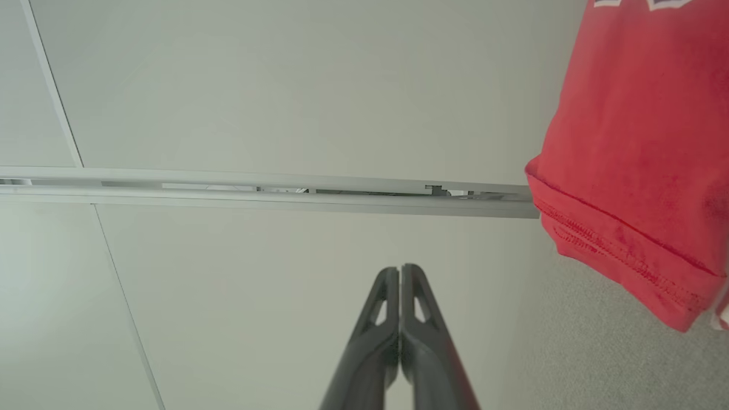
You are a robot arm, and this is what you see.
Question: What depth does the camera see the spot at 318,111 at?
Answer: 54.0 cm.

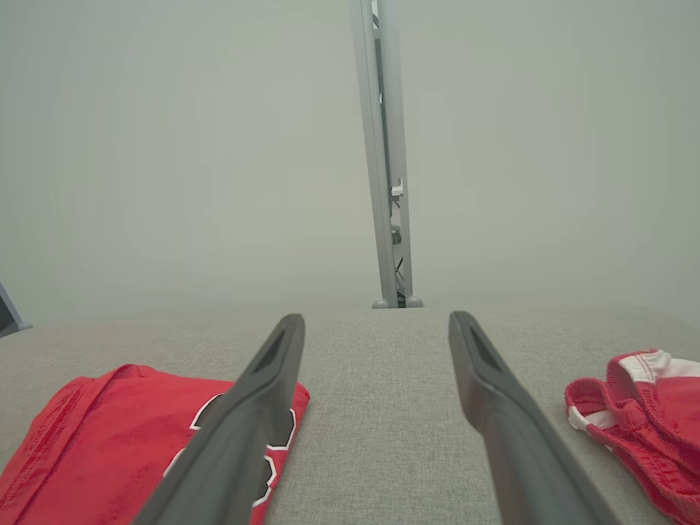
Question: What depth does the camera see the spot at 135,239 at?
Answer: 84.9 cm.

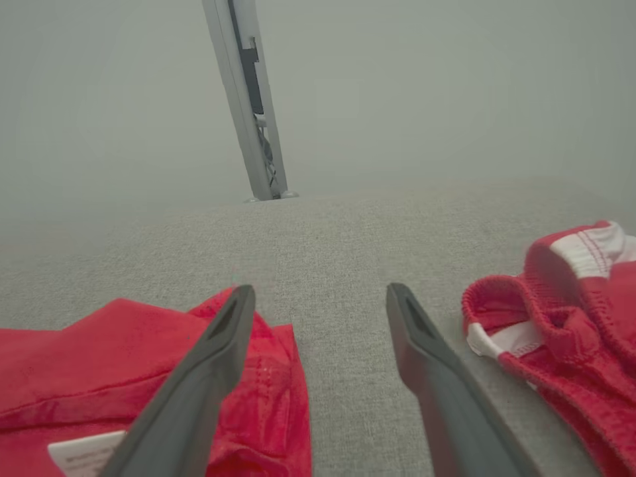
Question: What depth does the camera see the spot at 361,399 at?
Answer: 14.8 cm.

